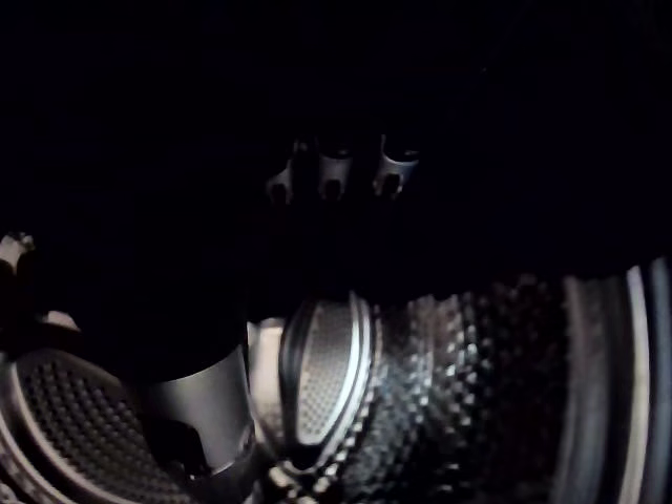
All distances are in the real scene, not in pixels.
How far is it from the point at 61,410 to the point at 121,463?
3.39 inches

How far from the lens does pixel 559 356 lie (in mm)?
206

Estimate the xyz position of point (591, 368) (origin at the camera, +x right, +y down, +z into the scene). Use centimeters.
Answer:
(14.8, 5.9, 17.7)

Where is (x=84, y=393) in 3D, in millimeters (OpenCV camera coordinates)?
(-260, 139, 339)

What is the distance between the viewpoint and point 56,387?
1.070ft

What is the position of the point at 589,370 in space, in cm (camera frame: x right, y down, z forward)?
(14.8, 6.1, 17.9)

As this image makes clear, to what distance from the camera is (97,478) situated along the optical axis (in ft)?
1.120

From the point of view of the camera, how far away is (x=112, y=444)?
351 mm

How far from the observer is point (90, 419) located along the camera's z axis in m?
0.347

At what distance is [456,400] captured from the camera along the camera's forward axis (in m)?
0.333

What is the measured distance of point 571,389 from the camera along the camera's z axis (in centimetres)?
19.5

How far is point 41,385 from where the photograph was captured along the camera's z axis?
1.040ft

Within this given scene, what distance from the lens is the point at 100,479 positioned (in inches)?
13.48
